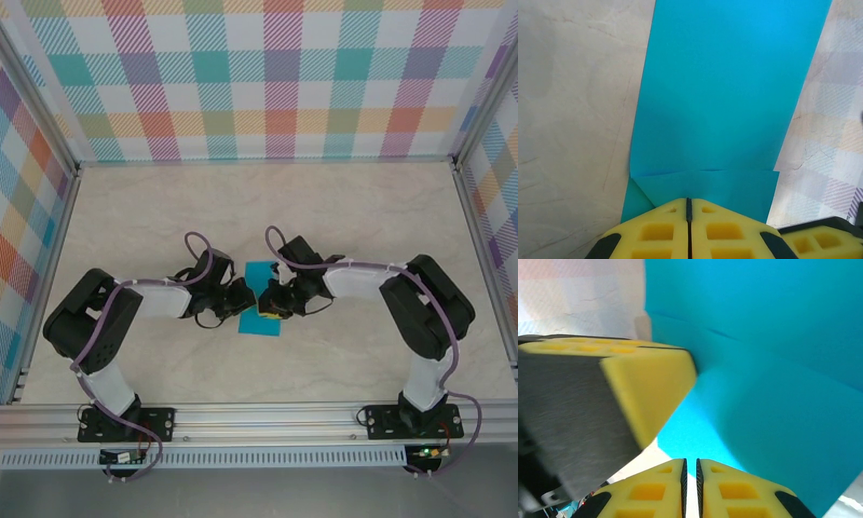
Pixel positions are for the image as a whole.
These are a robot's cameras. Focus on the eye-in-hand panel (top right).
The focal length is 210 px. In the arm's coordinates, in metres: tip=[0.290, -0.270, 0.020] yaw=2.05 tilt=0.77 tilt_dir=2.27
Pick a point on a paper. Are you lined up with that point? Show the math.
Paper: pixel (728, 97)
Spot straight below the gripper: (685, 207)
Offset right in the picture ≈ 0.024 m
Offset up in the picture ≈ 0.046 m
Picture right, in the arm's axes = (cos(yaw), sin(yaw)) = (cos(2.05), sin(2.05)) = (-0.461, 0.887)
Picture up, in the arm's axes = (-sin(yaw), cos(yaw)) = (-0.887, -0.461)
Move = offset right × picture right + offset up × picture up = 0.024 × (-0.461, 0.887) + 0.046 × (-0.887, -0.461) = (-0.052, 0.000) m
Goal = tip + move = (0.290, -0.270) + (-0.052, 0.000) = (0.238, -0.270) m
Length of the move = √((-0.052)² + 0.000²) = 0.052 m
Lined up (within 0.02 m)? 0.052 ≥ 0.02, so no
